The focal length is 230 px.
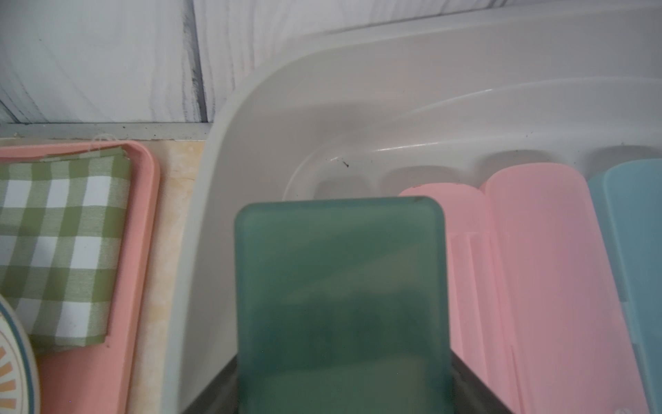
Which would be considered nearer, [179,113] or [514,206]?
[514,206]

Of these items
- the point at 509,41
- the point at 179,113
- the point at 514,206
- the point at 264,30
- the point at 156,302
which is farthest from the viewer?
the point at 179,113

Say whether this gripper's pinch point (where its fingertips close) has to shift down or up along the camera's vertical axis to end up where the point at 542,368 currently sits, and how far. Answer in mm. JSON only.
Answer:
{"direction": "down", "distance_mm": 42}

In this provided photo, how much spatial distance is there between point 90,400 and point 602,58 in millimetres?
417

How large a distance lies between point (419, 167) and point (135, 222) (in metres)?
0.256

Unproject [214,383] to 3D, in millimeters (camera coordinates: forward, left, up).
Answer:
(71, 38, -48)

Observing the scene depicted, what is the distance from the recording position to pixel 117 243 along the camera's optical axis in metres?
0.203

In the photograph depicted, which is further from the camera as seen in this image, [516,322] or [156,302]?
[156,302]

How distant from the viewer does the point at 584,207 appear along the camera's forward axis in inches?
6.67

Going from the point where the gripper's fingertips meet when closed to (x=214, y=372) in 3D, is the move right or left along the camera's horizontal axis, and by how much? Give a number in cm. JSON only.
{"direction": "left", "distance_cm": 6.5}

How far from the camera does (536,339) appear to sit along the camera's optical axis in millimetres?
154

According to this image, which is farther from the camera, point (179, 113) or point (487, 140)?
point (179, 113)

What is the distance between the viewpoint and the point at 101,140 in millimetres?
231

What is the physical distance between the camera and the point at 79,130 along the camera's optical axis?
0.779 ft

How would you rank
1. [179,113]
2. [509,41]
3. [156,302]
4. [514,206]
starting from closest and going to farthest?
[509,41] < [514,206] < [156,302] < [179,113]

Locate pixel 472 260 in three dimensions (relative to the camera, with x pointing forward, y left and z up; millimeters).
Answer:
(164, -95, -28)

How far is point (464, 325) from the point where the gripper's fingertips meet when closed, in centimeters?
10.6

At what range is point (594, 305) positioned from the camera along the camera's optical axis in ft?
0.518

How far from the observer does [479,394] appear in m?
0.066

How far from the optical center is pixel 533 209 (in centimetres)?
16.9

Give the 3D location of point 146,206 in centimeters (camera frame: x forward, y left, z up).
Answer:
(20.8, 17.3, 1.0)

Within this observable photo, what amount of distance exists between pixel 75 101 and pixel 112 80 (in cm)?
6.2

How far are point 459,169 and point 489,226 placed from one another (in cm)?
4.8

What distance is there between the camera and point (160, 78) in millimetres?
186

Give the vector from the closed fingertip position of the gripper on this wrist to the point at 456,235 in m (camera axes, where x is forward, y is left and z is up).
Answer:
(0.072, -0.085, 0.039)

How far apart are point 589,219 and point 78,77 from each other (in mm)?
410

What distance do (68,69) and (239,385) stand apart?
10.46 inches
